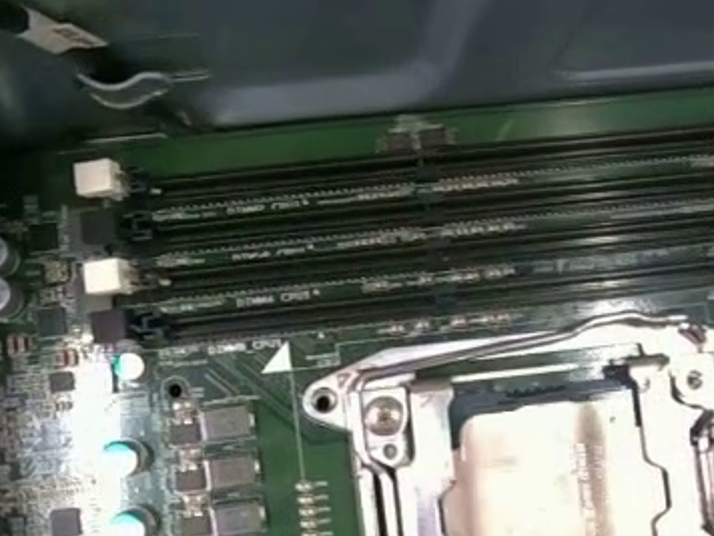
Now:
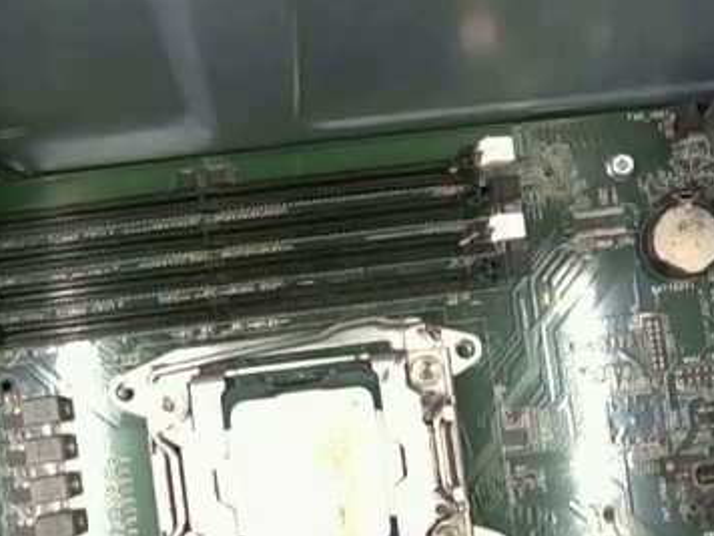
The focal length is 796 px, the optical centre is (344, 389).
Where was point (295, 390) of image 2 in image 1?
[537, 401]
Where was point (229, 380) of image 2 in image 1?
[456, 387]
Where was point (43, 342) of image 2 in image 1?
[220, 337]
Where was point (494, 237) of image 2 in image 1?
out of view
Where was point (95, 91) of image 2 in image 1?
[334, 15]
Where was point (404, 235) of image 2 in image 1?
[658, 214]
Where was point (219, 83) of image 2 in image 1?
[492, 9]
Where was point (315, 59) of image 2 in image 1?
out of view
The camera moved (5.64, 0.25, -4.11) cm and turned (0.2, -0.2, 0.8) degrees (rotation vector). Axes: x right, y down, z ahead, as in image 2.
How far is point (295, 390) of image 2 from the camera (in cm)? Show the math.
Same point in image 1: (537, 401)
Lens distortion: small
Corrected for the turn = (537, 401) rotated by (-0.2, 0.2, -0.8) degrees = (540, 401)
Disparity in x = 540 - 295 = 245 px
Pixels from centre = 540 - 344 = 196 px
Depth = (focal length * move right - pixels from centre * move ahead) / disparity = (796 * 5.64 - 196 * (-4.11)) / 245 = (4489.44 - (-805.56)) / 245 = 5295 / 245 = 21.6 cm
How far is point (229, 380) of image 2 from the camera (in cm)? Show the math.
Same point in image 1: (456, 387)
Lens distortion: small
Corrected for the turn = (456, 387) rotated by (-0.2, 0.2, -0.8) degrees = (459, 388)
Disparity in x = 459 - 229 = 230 px
Pixels from centre = 459 - 344 = 115 px
Depth = (focal length * move right - pixels from centre * move ahead) / disparity = (796 * 5.64 - 115 * (-4.11)) / 230 = (4489.44 - (-472.65)) / 230 = 4962.09 / 230 = 21.6 cm
